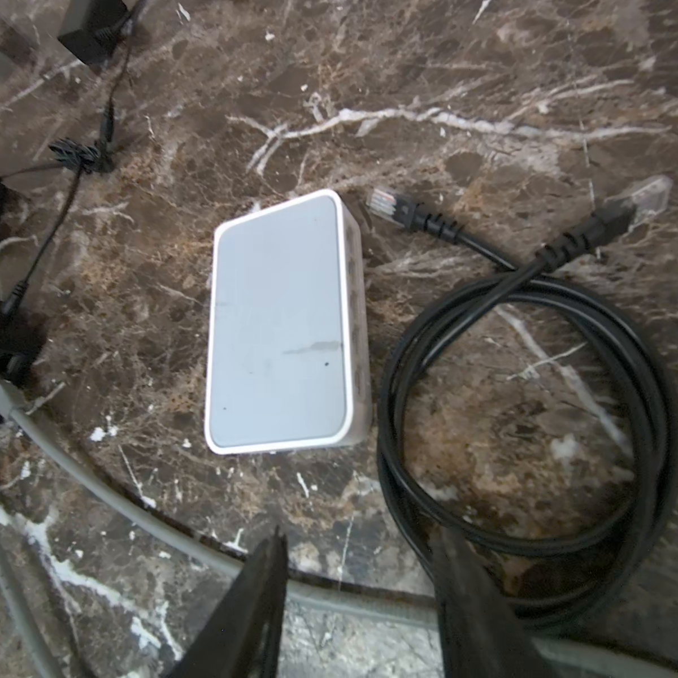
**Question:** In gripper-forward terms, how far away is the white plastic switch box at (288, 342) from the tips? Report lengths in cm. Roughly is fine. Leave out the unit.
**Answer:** 8

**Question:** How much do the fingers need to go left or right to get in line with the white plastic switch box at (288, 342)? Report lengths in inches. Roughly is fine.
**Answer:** left by 1

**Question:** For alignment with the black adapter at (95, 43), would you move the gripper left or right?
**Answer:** left

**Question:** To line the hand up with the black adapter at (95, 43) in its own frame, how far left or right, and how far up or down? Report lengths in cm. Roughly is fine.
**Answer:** left by 21; up by 15

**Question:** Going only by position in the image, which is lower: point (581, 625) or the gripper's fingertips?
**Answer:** point (581, 625)

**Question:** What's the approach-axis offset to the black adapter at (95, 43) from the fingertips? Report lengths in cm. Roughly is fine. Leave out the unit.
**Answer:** 31

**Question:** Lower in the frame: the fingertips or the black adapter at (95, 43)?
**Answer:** the fingertips

